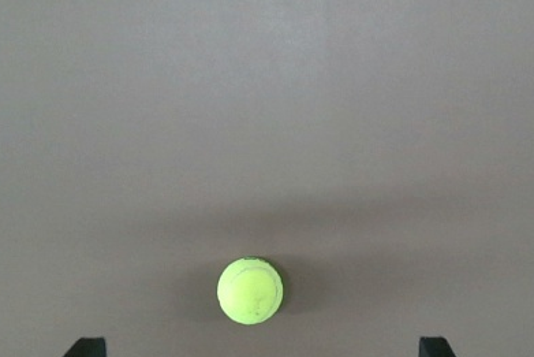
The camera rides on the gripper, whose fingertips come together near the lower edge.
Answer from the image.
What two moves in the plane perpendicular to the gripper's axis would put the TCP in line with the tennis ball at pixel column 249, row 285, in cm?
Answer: Left: 3.9cm, then down: 10.6cm
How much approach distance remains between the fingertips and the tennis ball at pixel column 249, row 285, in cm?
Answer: Approximately 35.6cm
